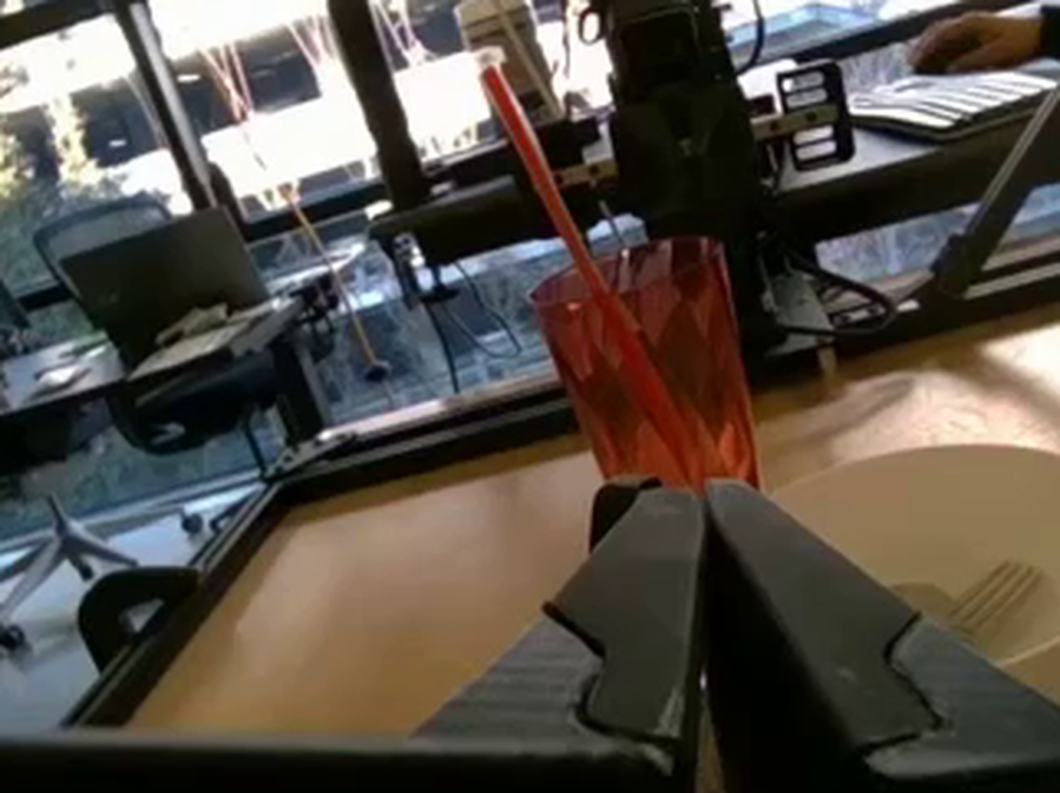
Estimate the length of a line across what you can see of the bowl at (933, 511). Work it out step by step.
True size ≈ 7.2 cm
Edge pixels: (948, 598), (1049, 456)
Size in pixels = sqrt((1049 - 948)^2 + (598 - 456)^2) = 174 px
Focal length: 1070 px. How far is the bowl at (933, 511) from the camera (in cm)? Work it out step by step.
Distance from the camera = focal length * true size / size in pixels = 1070 * 7.2 / 174 = 44.3 cm
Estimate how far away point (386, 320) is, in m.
3.178
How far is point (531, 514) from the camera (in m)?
0.683
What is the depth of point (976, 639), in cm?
39.7
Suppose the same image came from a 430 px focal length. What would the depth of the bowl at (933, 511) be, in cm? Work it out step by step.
Distance from the camera = focal length * true size / size in pixels = 430 * 7.2 / 174 = 17.8 cm
